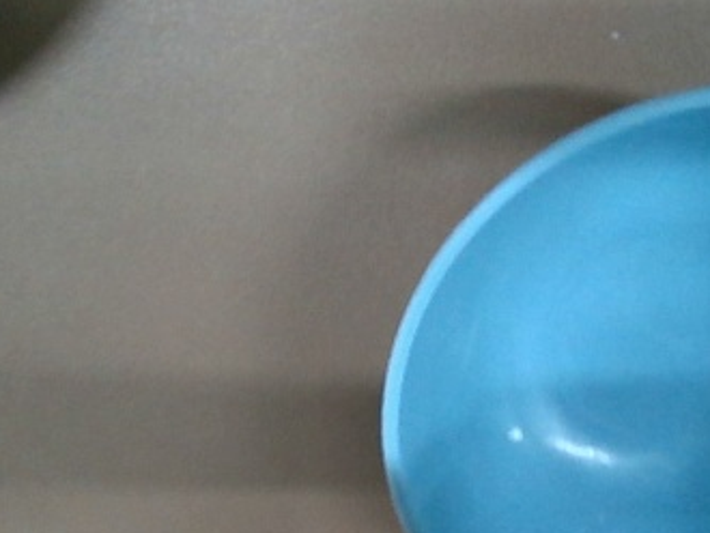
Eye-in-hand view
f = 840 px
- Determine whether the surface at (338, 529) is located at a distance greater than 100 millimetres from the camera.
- Yes
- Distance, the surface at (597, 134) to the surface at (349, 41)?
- 67 millimetres
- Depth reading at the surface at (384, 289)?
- 217 millimetres
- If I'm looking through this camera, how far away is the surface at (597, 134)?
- 160 millimetres
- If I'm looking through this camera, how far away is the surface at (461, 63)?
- 198 millimetres
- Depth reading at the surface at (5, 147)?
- 217 millimetres
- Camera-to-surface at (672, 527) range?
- 207 millimetres
